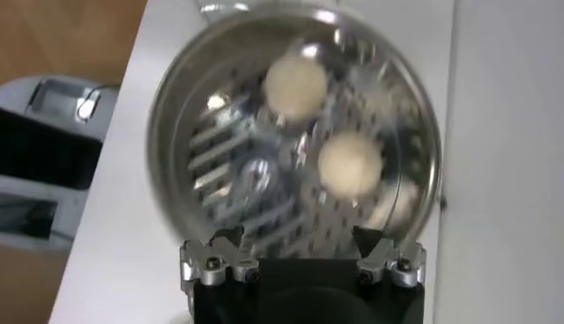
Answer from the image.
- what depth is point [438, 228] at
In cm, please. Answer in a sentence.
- It's about 51.9 cm away.
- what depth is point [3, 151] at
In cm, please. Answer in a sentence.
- It's about 70.4 cm away.
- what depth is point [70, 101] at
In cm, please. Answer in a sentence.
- It's about 103.2 cm away.
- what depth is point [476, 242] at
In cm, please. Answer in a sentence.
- It's about 52.1 cm away.
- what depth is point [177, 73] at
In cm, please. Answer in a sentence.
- It's about 28.4 cm away.
